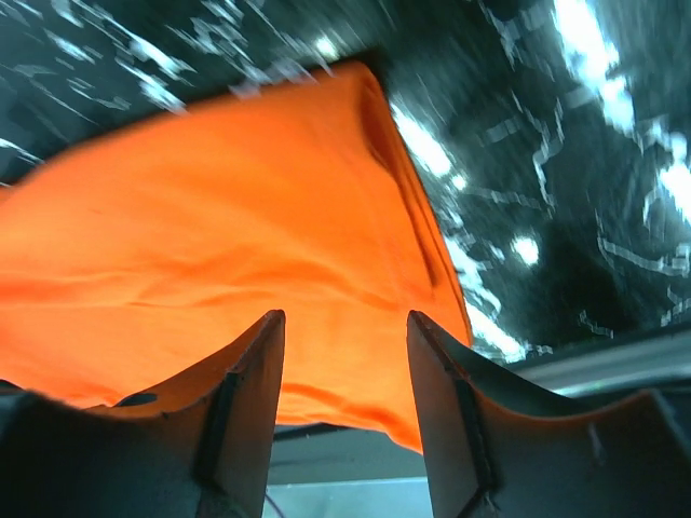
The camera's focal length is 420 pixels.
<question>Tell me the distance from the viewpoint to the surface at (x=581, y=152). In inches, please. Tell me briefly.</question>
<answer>The camera sees the surface at (x=581, y=152) at a depth of 6.0 inches.</answer>
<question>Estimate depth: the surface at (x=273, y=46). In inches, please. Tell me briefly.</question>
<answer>The depth of the surface at (x=273, y=46) is 5.9 inches.</answer>
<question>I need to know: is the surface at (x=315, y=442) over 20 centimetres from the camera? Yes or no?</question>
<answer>Yes.</answer>
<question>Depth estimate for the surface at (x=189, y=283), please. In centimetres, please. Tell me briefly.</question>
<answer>The camera is separated from the surface at (x=189, y=283) by 26.6 centimetres.</answer>
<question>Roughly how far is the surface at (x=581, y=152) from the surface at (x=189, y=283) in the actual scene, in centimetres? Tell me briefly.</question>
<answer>A string stretched from the surface at (x=581, y=152) to the surface at (x=189, y=283) would measure 22.4 centimetres.</answer>
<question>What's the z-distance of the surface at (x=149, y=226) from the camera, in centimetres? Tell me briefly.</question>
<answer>The z-distance from the camera to the surface at (x=149, y=226) is 23.8 centimetres.</answer>
